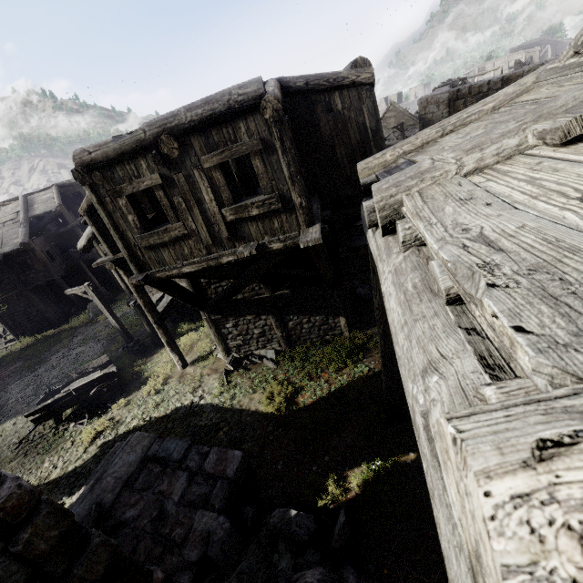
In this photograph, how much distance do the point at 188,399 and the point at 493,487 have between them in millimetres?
11558

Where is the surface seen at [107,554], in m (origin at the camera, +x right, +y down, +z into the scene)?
(-2.06, 2.93, 3.25)

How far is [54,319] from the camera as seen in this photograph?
77.6 feet

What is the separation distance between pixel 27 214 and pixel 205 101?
25.4 m

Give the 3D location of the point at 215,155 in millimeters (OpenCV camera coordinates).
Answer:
(-1577, -2823, 6043)

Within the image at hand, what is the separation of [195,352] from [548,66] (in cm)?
1357

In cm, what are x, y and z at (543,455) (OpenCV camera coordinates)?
(36, 23, 42)

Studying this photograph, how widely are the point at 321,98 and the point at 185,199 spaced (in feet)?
14.3

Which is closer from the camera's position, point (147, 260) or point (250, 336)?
point (147, 260)

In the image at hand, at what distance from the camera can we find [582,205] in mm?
1183

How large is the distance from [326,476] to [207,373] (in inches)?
273

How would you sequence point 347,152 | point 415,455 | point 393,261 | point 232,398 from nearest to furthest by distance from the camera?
point 393,261 → point 415,455 → point 347,152 → point 232,398

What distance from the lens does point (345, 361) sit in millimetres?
9562

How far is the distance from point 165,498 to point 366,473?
426 centimetres

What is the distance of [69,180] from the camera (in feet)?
86.5

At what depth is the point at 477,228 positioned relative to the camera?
1350mm

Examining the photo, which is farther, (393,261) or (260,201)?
(260,201)

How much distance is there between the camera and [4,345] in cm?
2431

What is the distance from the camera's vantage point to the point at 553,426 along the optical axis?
441 millimetres

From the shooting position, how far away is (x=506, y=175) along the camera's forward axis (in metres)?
1.80

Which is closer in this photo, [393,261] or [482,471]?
[482,471]

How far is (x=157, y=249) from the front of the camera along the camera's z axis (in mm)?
7309

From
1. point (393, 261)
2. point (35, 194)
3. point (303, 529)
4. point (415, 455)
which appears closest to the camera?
point (393, 261)
